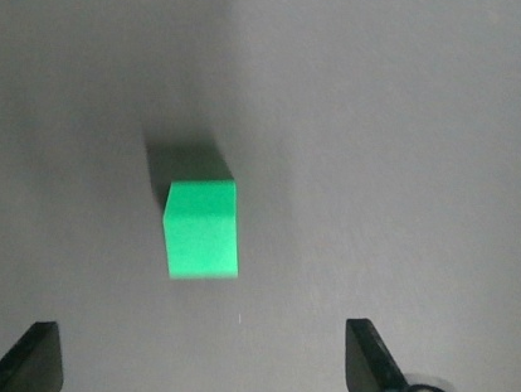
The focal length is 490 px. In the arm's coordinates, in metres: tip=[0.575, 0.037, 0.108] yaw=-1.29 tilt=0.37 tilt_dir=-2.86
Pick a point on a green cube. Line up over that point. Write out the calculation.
Green cube: pixel (199, 219)
Going straight down, the gripper lands at: (213, 222)
Offset right in the picture ≈ -0.007 m
Offset up in the picture ≈ 0.002 m
Picture right, in the arm's axes = (cos(yaw), sin(yaw)) = (cos(-1.29), sin(-1.29)) = (0.277, -0.961)
Picture up, in the arm's axes = (-sin(yaw), cos(yaw)) = (0.961, 0.277)
Move = offset right · picture right + offset up · picture up = -0.007 · (0.277, -0.961) + 0.002 · (0.961, 0.277) = (0.000, 0.007) m
Goal = tip + move = (0.575, 0.037) + (0.000, 0.007) = (0.575, 0.044) m
Length of the move = √(0.000² + 0.007²) = 0.007 m
Lined up to begin with (within 0.02 m)? 0.007 < 0.02, so yes
